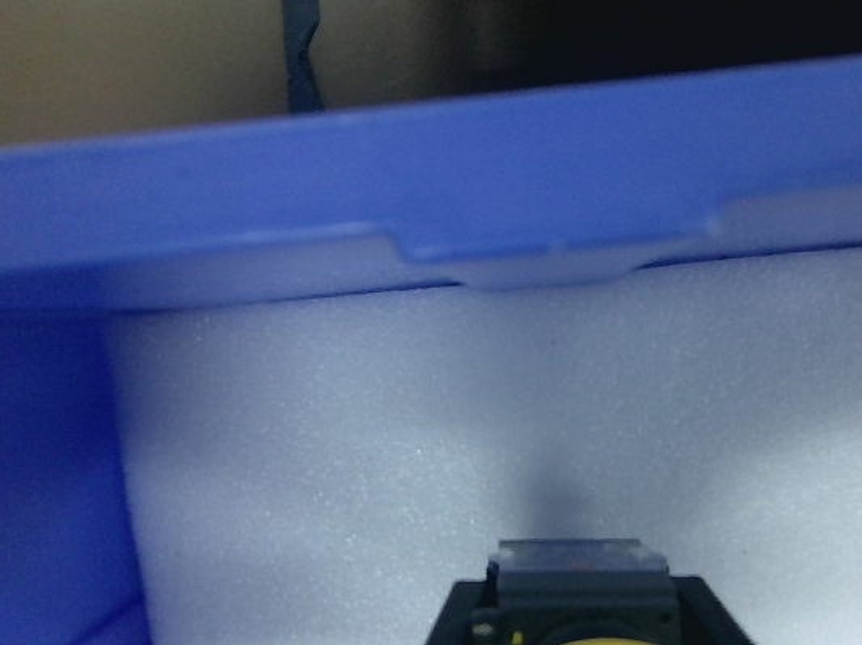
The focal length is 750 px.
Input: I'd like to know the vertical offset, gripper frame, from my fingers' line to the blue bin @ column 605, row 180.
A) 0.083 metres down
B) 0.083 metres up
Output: B
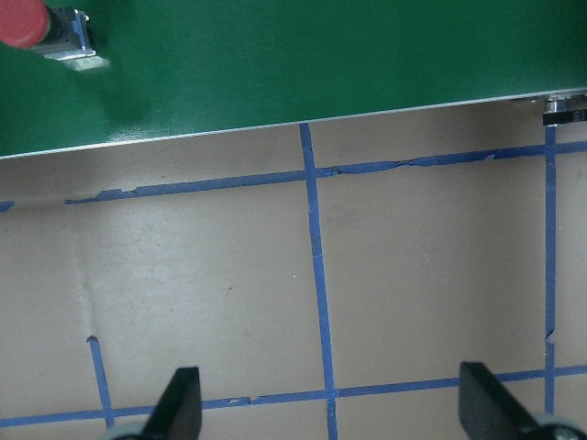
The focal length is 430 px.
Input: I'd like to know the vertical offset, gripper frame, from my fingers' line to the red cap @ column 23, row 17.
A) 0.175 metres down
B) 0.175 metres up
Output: B
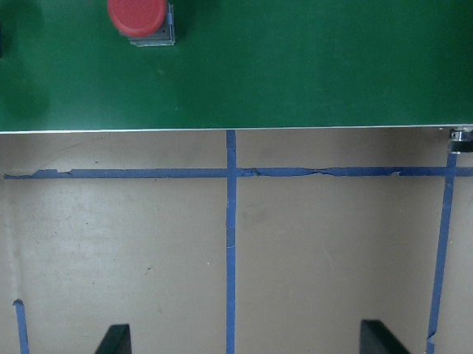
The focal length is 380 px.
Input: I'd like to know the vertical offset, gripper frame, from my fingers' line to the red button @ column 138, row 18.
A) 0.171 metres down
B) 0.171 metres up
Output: B
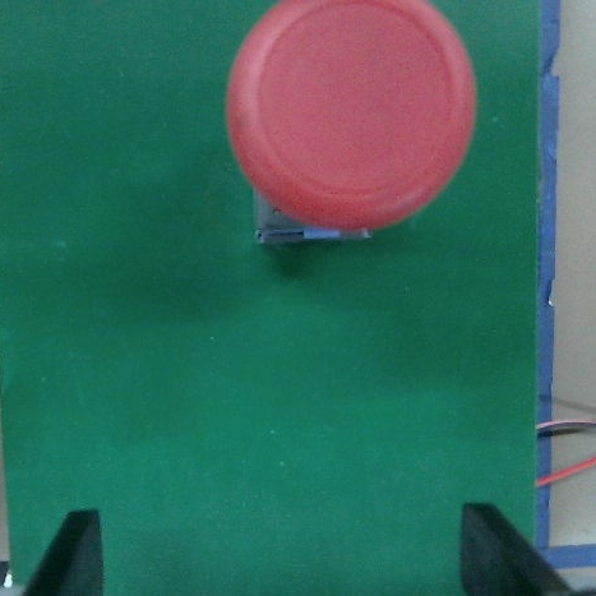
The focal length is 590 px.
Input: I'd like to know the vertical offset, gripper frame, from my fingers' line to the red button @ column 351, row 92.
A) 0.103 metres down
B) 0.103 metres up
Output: B
